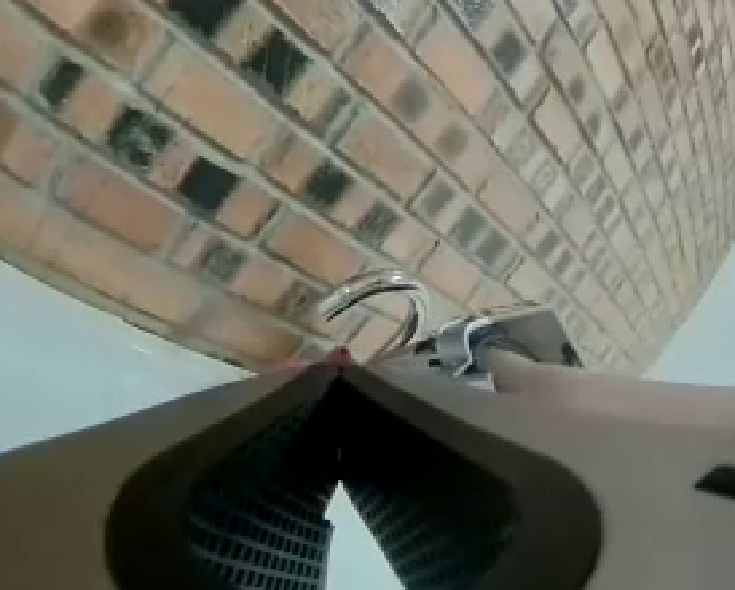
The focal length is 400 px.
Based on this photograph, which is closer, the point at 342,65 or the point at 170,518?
the point at 170,518

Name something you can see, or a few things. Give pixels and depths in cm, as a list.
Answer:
- faucet (414,307): 41.6 cm

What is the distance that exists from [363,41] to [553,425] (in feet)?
1.12

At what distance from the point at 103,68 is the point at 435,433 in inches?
12.90

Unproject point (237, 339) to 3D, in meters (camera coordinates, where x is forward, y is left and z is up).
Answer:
(0.455, 0.144, -0.054)

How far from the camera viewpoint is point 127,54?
0.24 metres

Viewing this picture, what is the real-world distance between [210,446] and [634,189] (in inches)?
32.23

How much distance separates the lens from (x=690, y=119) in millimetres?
660

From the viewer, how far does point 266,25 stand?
26.8cm

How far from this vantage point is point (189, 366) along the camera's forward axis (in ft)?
1.42

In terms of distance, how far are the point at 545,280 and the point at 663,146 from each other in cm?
36.3

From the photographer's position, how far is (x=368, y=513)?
114 millimetres

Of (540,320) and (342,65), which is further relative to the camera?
(540,320)

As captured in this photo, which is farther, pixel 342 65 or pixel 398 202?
pixel 398 202

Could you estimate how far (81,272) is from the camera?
1.091 ft

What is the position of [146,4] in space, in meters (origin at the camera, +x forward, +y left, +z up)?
(0.221, 0.169, 0.206)

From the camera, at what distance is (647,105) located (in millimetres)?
559

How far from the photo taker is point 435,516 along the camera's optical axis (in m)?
0.08
